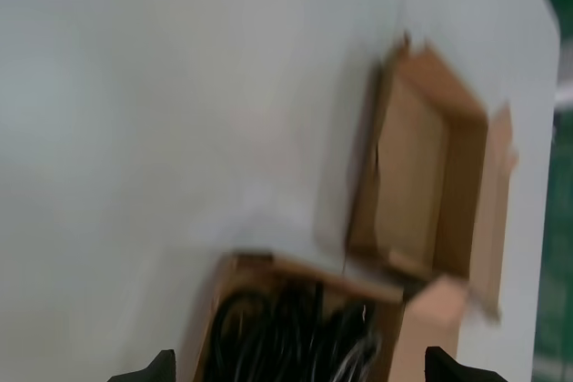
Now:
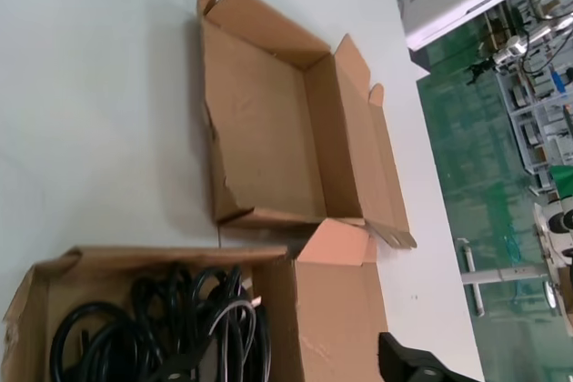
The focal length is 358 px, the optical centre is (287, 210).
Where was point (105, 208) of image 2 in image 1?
[275, 214]
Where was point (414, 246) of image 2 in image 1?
[500, 318]
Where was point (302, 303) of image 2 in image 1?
[400, 344]
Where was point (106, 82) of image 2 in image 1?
[302, 107]
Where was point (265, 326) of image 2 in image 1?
[369, 355]
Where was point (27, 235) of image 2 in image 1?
[222, 222]
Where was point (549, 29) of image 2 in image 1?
out of view
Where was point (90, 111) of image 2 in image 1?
[285, 130]
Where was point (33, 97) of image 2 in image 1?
[252, 111]
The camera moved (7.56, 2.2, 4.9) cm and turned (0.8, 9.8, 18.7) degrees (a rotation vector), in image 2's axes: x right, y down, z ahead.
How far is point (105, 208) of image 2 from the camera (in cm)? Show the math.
In image 1: (275, 214)
Lens distortion: small
Without the rotation = (275, 214) rotated by (-0.8, -9.8, -18.7) degrees = (217, 233)
Shift in x = 217 - 105 = 112 px
Pixels from centre = 217 - 287 = -70 px
Depth = (focal length * move right - pixels from centre * move ahead) / shift = (358 * 7.56 - (-70) * 4.9) / 112 = (2706.48 - (-343)) / 112 = 3049.48 / 112 = 27.2 cm
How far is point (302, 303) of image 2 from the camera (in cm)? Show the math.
In image 1: (400, 344)
Lens distortion: small
Without the rotation = (400, 344) rotated by (-0.8, -9.8, -18.7) degrees = (373, 311)
Shift in x = 373 - 302 = 71 px
Pixels from centre = 373 - 287 = 86 px
Depth = (focal length * move right - pixels from centre * move ahead) / shift = (358 * 7.56 - 86 * 4.9) / 71 = (2706.48 - 421.4) / 71 = 2285.08 / 71 = 32.2 cm
